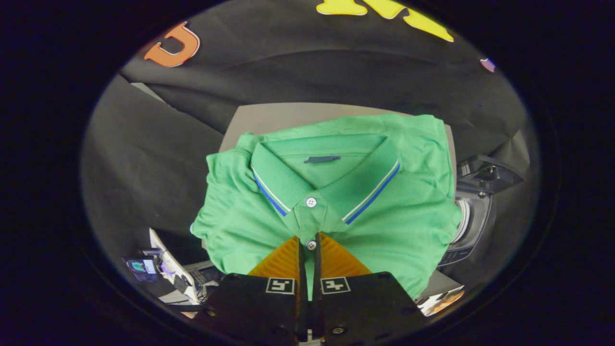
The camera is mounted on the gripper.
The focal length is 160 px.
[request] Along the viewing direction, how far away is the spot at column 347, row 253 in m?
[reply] Maybe 0.107 meters.
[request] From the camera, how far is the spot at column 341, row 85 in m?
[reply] The depth is 0.556 meters.
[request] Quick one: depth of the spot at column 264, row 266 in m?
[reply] Roughly 0.091 meters.
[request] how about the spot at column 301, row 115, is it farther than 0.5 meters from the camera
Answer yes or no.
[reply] No.
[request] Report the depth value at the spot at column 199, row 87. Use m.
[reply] About 0.539 meters from the camera.
